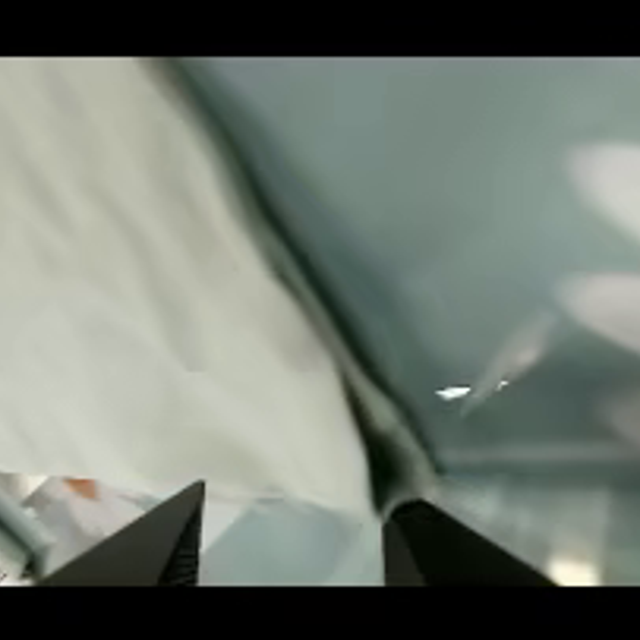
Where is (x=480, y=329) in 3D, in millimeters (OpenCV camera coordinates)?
(32, 2, 146)

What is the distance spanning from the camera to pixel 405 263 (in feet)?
0.481

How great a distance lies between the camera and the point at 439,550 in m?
0.150

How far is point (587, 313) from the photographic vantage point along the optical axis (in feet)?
0.429

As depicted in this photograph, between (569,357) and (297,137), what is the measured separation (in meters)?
0.067

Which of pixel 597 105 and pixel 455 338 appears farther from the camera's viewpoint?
pixel 455 338

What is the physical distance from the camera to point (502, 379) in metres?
0.151

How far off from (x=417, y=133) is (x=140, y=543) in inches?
3.78

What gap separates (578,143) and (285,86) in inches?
2.11

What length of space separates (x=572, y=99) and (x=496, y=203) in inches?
0.87

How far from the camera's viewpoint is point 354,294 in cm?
16.0

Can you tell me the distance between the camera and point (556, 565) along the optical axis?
6.93 inches

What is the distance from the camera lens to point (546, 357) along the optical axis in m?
0.141

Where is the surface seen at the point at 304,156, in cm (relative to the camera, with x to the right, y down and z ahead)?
(-0.3, -3.2, 14.4)

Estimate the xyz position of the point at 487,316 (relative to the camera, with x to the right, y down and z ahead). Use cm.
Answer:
(3.3, -0.1, 14.4)

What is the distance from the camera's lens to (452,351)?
0.154 m

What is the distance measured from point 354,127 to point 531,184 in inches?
1.31

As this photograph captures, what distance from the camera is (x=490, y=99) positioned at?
0.117 meters
